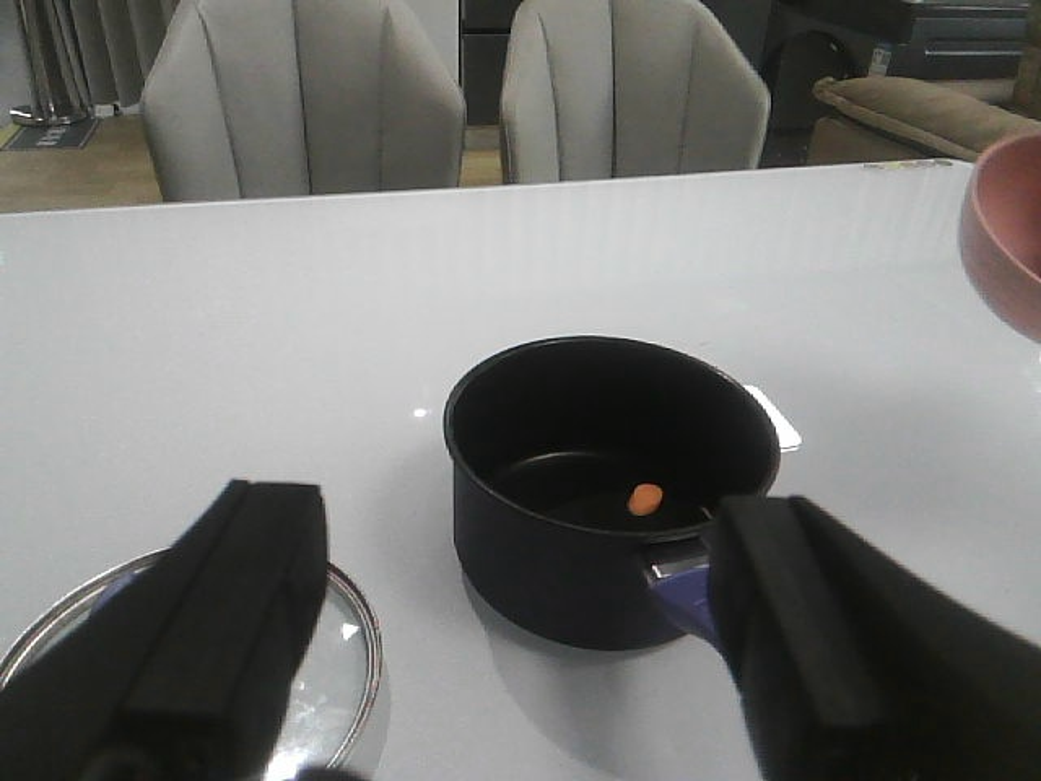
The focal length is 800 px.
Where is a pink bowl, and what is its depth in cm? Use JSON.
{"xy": [1006, 256], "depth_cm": 36.4}
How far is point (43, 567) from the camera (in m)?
0.426
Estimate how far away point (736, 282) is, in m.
0.745
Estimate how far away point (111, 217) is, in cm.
80.9
